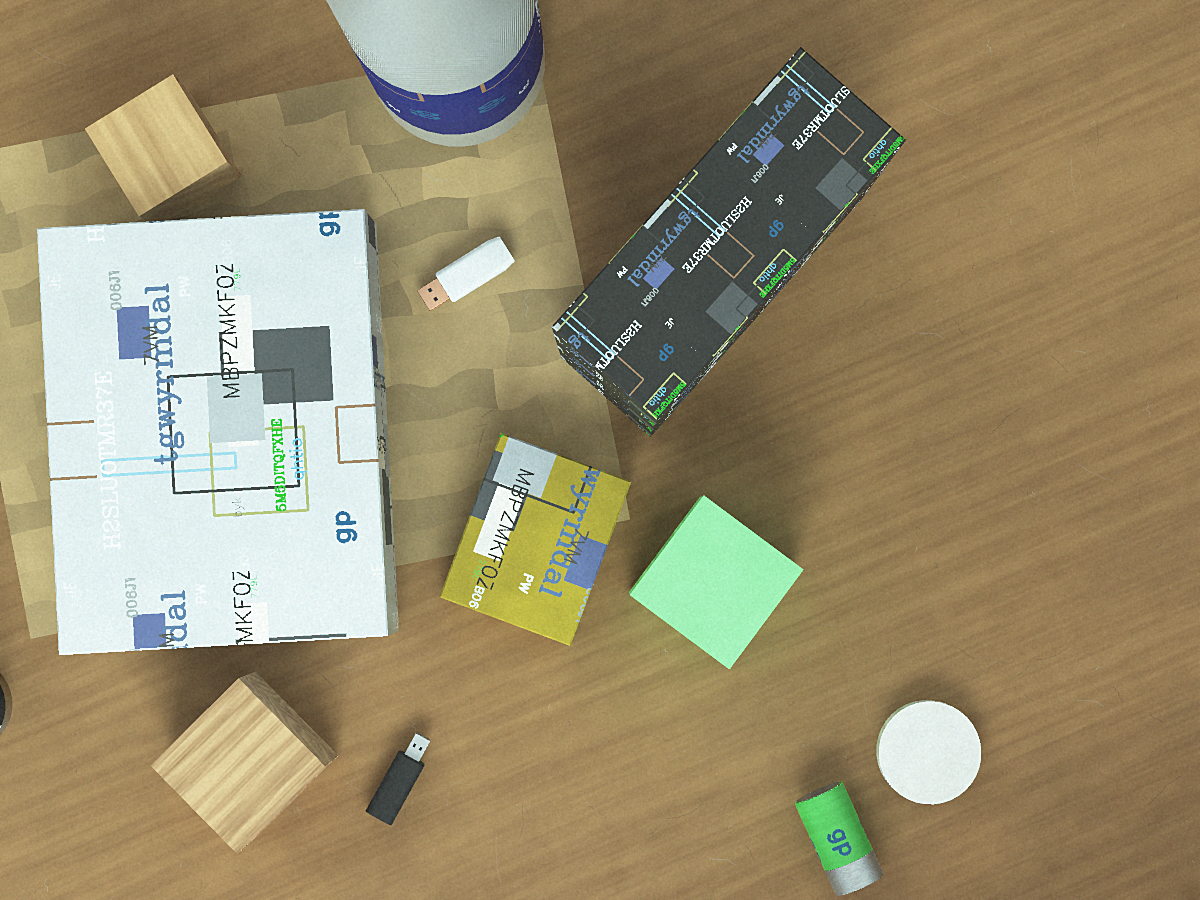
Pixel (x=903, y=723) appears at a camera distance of 128 cm.
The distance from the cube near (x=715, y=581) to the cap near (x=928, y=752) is 14 cm.
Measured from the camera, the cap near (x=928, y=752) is 128 cm away.
